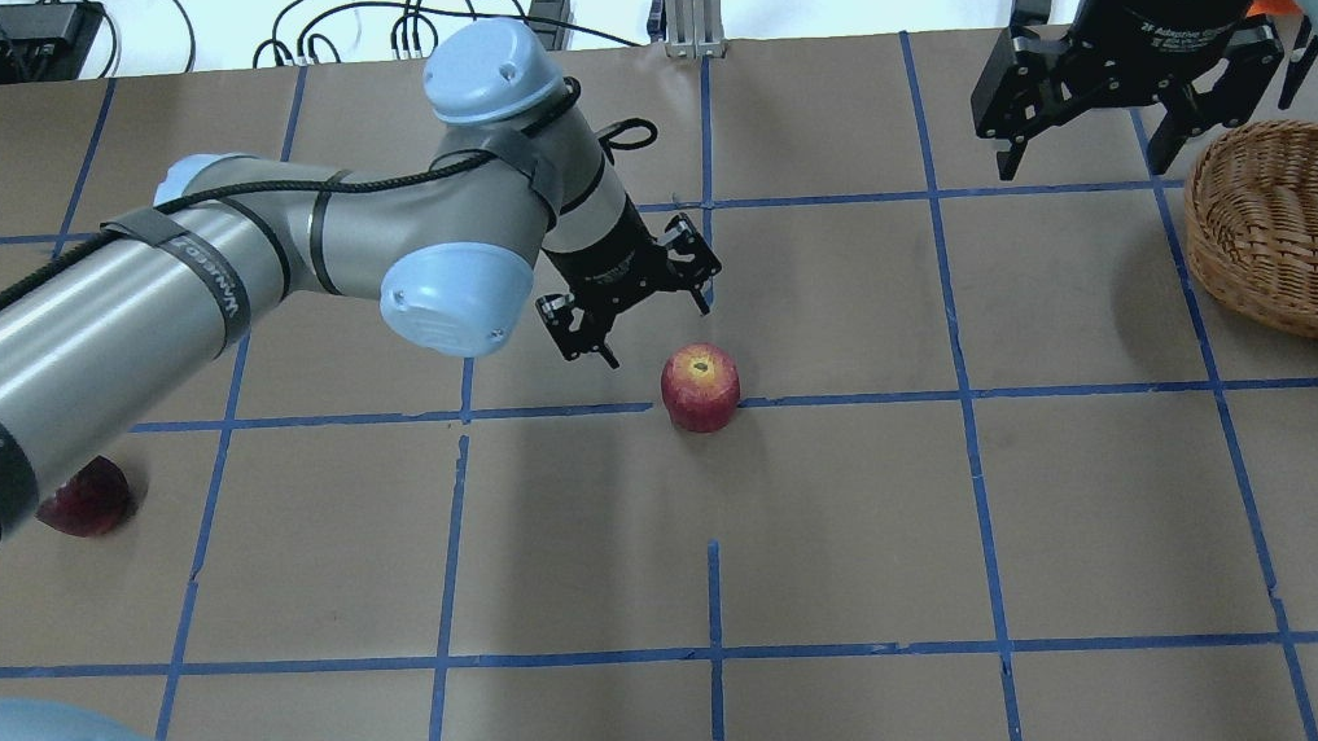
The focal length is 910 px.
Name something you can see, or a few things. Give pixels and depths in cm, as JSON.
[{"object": "red yellow apple", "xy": [700, 381], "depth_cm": 83.0}]
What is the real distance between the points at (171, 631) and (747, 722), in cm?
52.7
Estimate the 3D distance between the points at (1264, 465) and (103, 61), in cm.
147.7
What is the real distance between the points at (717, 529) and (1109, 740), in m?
0.369
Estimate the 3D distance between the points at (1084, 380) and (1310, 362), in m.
0.215
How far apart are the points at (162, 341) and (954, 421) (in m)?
0.666
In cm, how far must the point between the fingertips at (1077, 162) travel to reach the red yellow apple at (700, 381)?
37.4
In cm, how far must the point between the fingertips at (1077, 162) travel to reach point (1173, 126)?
5.5
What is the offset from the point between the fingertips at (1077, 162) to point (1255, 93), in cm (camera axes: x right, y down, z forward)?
6.4, -1.6, -7.5
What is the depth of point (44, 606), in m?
0.837
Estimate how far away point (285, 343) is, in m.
0.944
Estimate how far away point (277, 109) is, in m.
1.080
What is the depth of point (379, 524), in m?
0.856
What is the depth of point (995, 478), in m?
0.837
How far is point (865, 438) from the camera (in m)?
0.860
